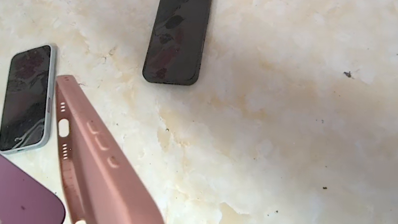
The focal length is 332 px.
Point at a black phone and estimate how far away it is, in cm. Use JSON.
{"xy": [180, 32], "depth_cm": 44.3}
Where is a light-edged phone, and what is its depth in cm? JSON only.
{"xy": [25, 99], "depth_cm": 46.7}
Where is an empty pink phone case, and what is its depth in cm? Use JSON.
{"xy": [104, 175], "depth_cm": 10.5}
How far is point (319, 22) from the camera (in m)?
0.399
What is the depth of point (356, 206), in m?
0.300
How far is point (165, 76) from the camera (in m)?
0.418
